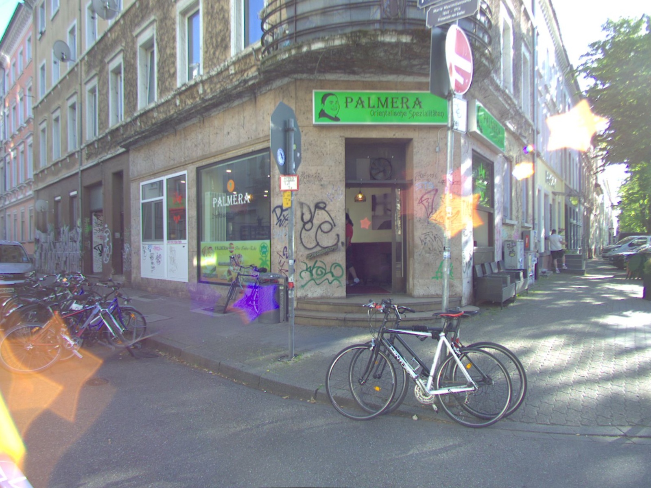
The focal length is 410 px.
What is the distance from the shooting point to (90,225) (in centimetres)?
1611

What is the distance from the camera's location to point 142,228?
11.9m

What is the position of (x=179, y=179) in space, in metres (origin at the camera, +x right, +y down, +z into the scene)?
(-3.98, -1.70, 10.89)

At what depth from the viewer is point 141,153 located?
466 inches

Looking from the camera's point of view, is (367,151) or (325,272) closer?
(325,272)

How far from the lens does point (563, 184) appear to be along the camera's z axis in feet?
72.6

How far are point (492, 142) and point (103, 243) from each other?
13044mm

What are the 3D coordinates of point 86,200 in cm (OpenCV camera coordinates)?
(-971, -172, 1605)

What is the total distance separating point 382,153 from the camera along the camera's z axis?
315 inches

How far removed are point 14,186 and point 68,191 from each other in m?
12.5

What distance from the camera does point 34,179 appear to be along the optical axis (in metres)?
21.5

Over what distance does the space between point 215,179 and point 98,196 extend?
8116 millimetres

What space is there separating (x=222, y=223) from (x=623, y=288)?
39.0ft

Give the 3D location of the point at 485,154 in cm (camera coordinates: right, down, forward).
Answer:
(346, -189, 898)

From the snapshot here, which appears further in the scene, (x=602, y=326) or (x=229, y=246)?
(x=229, y=246)

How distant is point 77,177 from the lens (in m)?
16.5

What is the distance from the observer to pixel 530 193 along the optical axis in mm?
14139

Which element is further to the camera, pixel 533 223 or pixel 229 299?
pixel 533 223

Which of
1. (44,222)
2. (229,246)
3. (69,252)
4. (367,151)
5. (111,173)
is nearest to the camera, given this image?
(367,151)

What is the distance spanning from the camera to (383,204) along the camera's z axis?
11.8 meters

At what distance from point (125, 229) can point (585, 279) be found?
1618cm

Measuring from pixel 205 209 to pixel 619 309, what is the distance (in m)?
9.19

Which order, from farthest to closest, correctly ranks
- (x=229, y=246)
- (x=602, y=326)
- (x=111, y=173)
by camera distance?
(x=111, y=173), (x=229, y=246), (x=602, y=326)
